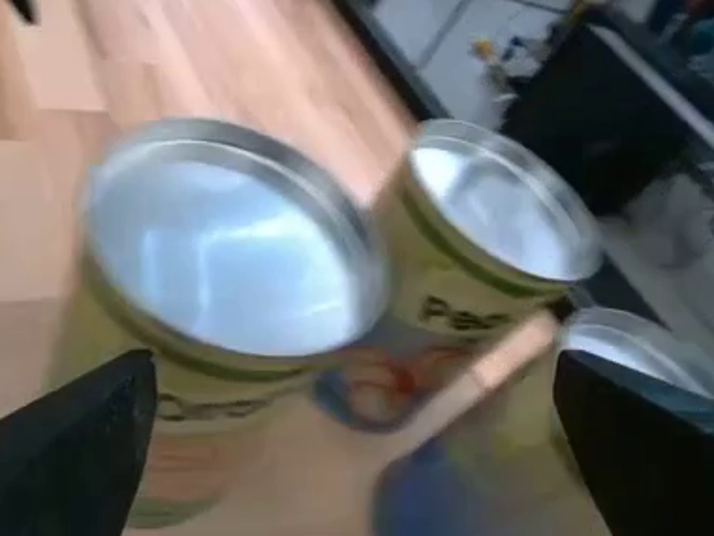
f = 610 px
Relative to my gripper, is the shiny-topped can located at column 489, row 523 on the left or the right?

right

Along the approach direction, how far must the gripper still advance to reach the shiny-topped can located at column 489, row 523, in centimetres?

3.1

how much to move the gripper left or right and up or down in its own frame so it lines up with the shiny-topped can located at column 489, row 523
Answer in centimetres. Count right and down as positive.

[3.7, 6.5]

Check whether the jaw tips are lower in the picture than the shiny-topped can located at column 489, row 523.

no

